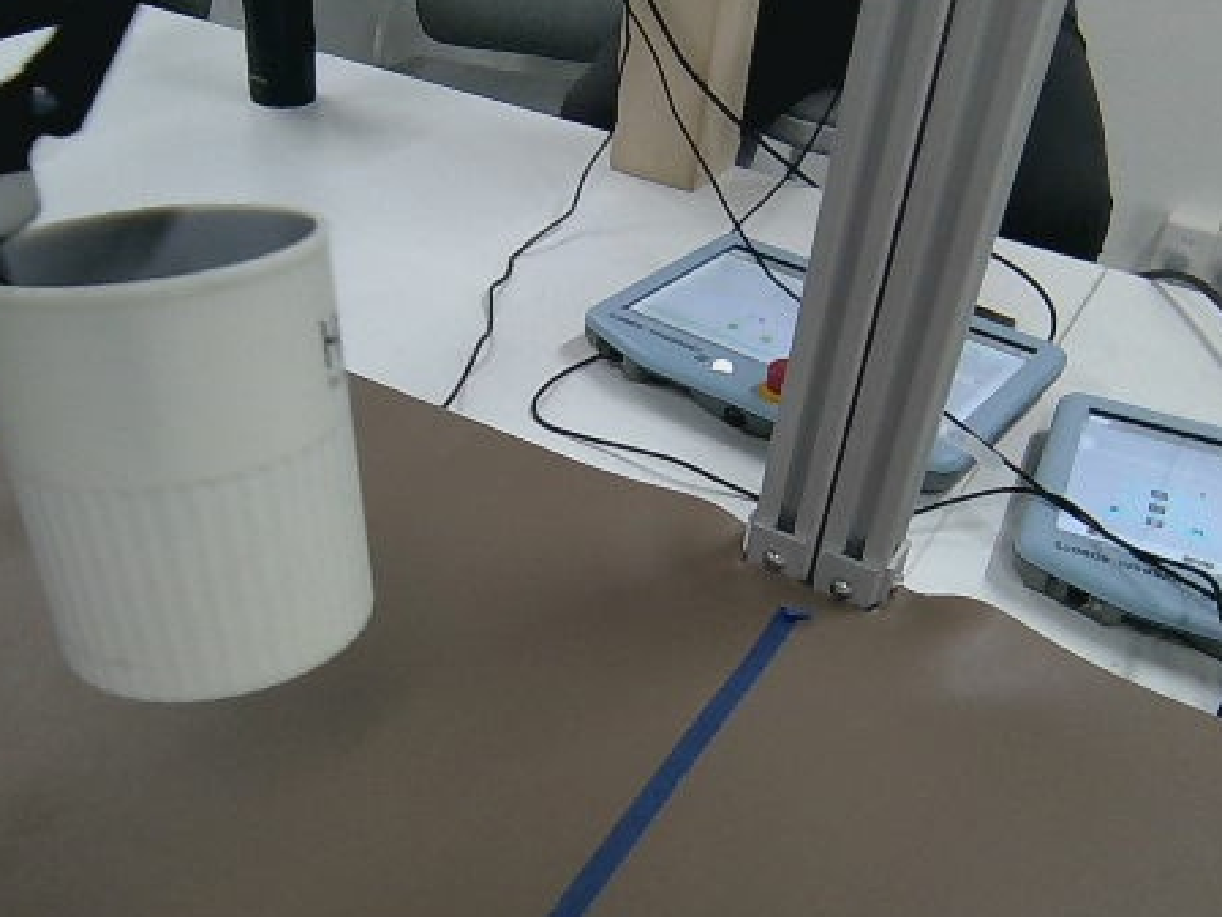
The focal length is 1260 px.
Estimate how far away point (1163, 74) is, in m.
2.079
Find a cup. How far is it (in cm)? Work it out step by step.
Pixel: (156, 346)
Edges: (11, 479), (350, 427)
Size in the image = sqrt((350 - 11)^2 + (479 - 427)^2) = 343 px
True size: about 9.0 cm
Depth = focal length * true size / size in the image = 1260 * 9.0 / 343 = 33.1 cm
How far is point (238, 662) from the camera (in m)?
0.356
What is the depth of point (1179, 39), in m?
2.043
